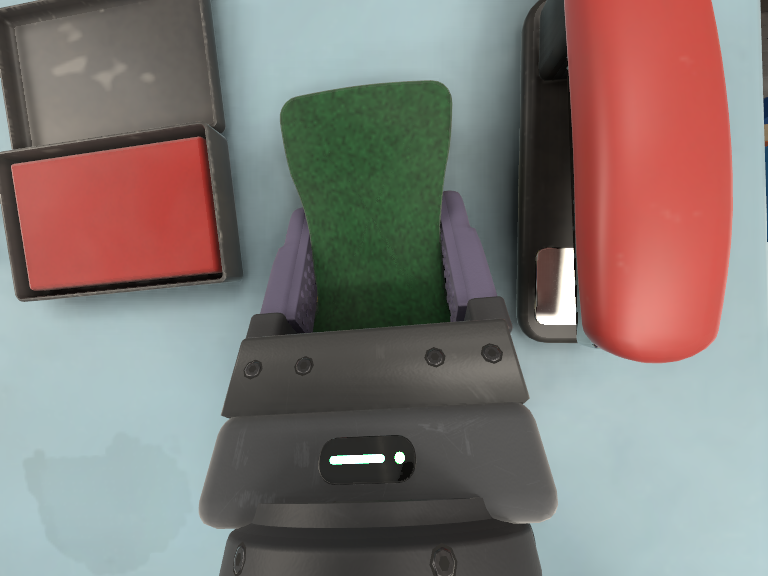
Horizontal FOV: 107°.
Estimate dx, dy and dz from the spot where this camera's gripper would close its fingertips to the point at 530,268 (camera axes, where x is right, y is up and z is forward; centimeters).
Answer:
(6.8, -2.4, 0.0)

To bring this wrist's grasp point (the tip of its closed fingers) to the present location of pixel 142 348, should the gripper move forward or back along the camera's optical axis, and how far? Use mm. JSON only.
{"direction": "forward", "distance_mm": 27}

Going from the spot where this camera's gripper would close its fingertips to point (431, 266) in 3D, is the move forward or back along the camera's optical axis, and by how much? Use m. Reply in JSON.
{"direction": "back", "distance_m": 0.020}

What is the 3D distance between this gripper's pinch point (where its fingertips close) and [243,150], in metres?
0.08

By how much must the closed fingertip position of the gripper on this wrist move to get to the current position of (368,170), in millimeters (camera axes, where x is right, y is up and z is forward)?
(-2, 11, -21)

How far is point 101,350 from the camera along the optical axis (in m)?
0.15

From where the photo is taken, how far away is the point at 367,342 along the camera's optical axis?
7.1 centimetres

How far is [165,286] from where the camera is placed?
0.13 m

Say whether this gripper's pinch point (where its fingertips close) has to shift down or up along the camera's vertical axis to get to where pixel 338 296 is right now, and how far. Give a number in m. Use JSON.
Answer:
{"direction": "down", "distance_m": 0.036}

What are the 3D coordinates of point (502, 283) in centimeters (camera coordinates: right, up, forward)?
(5.6, 0.2, 13.5)

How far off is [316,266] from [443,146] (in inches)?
2.53

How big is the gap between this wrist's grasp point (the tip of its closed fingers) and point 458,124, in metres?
0.06

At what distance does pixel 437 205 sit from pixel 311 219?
4.8 centimetres

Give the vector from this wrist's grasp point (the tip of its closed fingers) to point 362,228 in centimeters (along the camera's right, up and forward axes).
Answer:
(-0.5, -1.0, -1.9)

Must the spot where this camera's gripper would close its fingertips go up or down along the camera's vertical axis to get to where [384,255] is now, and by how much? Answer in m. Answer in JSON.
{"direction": "down", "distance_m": 0.020}

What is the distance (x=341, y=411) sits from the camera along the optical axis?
6.3 cm

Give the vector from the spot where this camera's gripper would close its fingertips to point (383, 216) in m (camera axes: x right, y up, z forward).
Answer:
(0.003, -0.006, -0.020)

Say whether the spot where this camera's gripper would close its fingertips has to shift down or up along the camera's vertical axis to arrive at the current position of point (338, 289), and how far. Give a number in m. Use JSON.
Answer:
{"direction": "down", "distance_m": 0.033}

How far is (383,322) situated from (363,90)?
0.09 m

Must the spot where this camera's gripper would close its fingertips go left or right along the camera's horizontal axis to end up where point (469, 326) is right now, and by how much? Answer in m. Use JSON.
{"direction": "right", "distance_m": 0.024}
